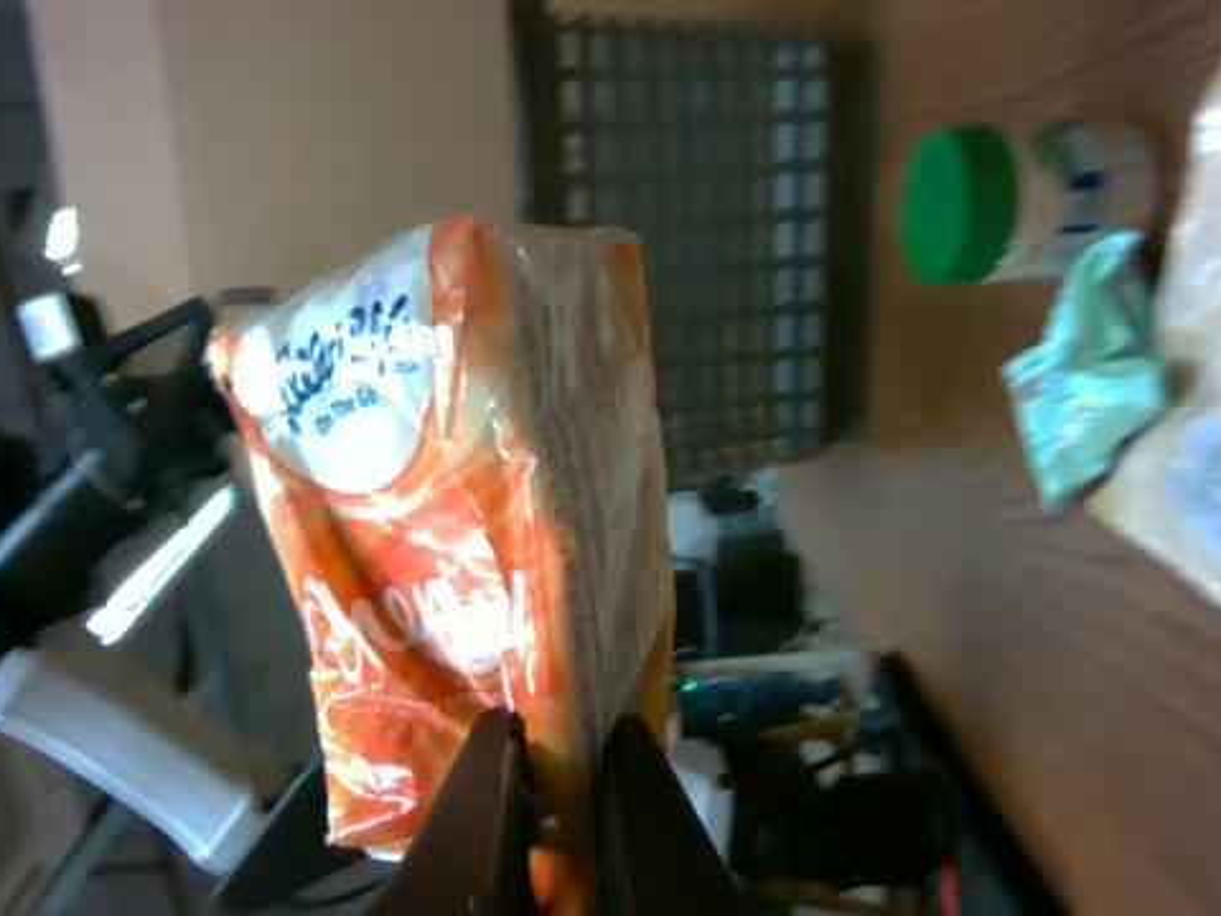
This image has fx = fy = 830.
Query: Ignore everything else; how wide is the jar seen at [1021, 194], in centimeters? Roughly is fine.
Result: about 6cm
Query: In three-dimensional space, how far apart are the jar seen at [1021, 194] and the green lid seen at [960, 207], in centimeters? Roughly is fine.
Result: about 2cm
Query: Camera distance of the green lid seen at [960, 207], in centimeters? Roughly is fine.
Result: about 33cm
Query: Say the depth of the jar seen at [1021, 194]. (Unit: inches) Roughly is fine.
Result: about 13in
